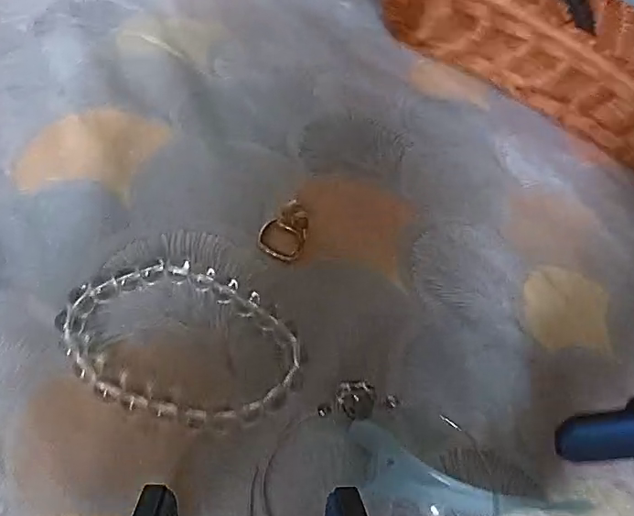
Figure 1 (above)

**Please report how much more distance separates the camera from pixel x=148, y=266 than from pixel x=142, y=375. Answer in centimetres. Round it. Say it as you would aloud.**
Two centimetres.

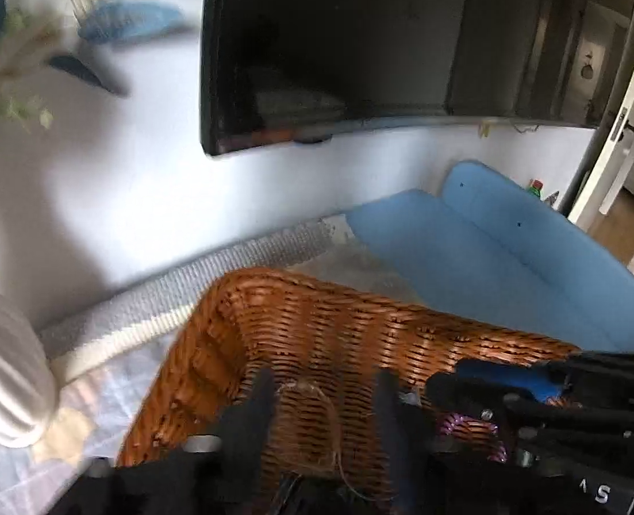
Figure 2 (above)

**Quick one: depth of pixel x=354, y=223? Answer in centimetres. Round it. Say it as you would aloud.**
Forty centimetres.

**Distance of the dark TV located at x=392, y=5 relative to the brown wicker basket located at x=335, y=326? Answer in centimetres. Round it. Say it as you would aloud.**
Twenty centimetres.

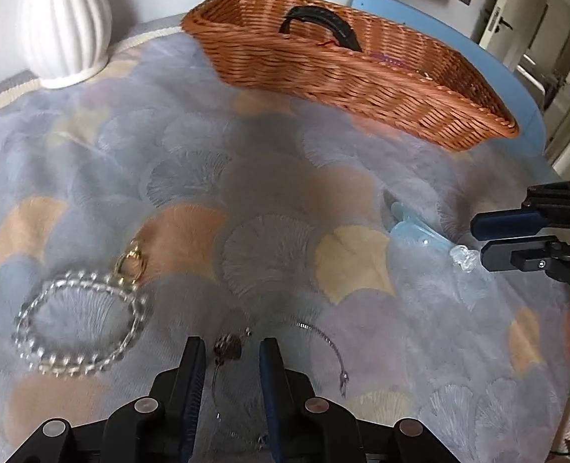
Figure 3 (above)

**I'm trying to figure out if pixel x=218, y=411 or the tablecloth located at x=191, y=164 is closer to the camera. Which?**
Pixel x=218, y=411.

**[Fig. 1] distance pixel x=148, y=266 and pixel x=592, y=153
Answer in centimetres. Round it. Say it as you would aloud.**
Twenty-six centimetres.

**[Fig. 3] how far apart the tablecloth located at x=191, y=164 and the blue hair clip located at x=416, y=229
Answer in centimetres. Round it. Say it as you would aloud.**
Fifteen centimetres.

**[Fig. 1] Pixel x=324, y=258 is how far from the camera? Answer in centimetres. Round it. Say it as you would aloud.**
Eighteen centimetres.

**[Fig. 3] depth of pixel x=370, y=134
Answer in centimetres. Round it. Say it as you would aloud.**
Twenty-three centimetres.

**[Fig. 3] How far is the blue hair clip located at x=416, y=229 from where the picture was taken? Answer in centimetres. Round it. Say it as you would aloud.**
Nineteen centimetres.

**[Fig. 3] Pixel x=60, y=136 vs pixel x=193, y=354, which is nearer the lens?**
Pixel x=193, y=354.

